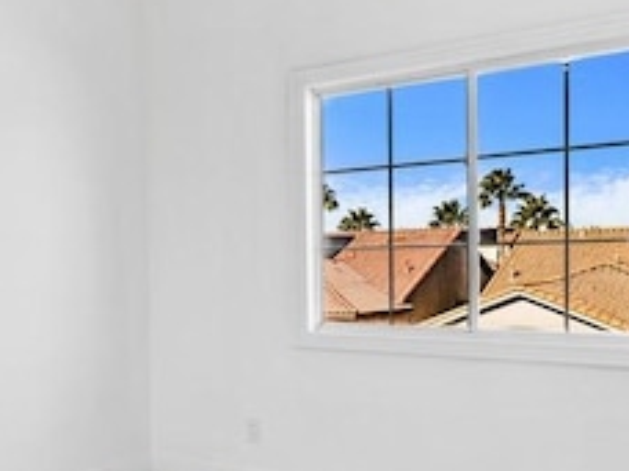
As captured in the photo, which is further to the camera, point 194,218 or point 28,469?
point 194,218

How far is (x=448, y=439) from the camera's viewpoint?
3.76m

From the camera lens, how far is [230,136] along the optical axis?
4339mm

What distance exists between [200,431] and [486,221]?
66.4 inches

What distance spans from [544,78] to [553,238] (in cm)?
96

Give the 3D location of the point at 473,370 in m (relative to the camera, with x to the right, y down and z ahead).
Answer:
(0.61, 0.55, 3.74)

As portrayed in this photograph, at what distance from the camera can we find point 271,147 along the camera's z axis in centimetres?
422

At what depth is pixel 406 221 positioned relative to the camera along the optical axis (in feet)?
13.9

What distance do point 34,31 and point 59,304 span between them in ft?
4.09

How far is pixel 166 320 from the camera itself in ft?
14.7

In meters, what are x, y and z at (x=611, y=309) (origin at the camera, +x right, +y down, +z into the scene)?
(1.22, 0.33, 4.08)

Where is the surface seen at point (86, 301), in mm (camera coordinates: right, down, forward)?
(-1094, 316, 4146)

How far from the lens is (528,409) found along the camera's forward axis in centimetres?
362

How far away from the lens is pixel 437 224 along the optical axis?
4.27 m

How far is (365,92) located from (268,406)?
1.50m

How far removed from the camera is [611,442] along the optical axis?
3466 mm

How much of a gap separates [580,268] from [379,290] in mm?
881

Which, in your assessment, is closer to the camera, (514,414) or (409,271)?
(514,414)

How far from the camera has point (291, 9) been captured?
418 cm

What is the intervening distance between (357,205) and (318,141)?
36 cm
